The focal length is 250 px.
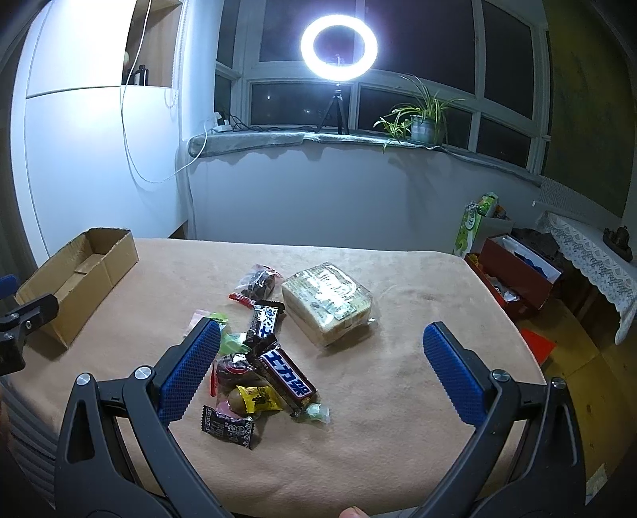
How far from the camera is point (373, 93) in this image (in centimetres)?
128.9

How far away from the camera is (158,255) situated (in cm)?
41.4

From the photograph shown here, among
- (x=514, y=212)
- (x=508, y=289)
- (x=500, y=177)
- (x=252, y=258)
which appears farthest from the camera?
(x=514, y=212)

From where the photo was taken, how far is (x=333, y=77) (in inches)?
28.00

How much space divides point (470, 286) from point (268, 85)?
1.555 m

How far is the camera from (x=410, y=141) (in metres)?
0.756

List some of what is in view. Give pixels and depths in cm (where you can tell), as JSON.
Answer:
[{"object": "worktop", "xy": [398, 399], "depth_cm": 20.9}, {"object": "snacks", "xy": [275, 343]}]

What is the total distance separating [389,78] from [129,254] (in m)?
1.602

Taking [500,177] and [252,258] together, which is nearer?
[252,258]

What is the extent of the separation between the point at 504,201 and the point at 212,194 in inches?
47.49

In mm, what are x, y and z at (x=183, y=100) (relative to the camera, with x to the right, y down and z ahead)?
(-500, -556, 677)

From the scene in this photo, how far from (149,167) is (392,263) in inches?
28.79

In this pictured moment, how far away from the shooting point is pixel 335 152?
0.774m

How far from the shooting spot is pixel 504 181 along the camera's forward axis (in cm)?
79.0

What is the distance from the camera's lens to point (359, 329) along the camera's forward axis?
0.298m

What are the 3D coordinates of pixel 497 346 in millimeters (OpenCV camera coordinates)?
(249, 133, 258)

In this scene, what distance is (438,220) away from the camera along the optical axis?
89.6 cm

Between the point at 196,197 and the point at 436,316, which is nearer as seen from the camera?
the point at 436,316
